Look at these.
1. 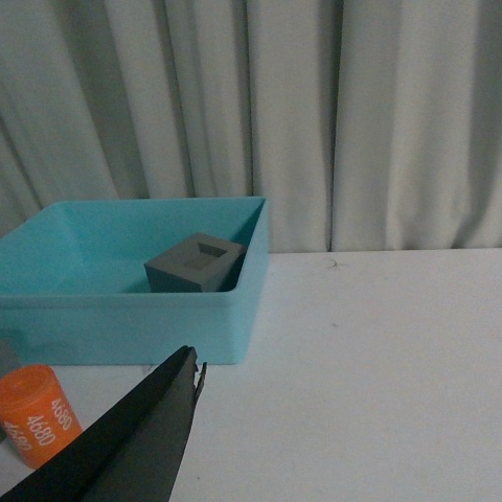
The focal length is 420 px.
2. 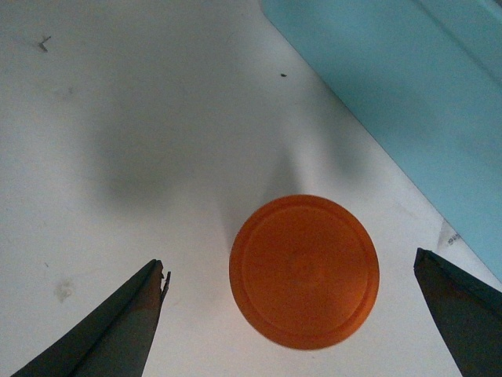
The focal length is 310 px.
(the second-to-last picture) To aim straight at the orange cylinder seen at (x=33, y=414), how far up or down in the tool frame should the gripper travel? Target offset 197 mm down.
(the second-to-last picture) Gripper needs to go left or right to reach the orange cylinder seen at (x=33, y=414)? Easy: left.
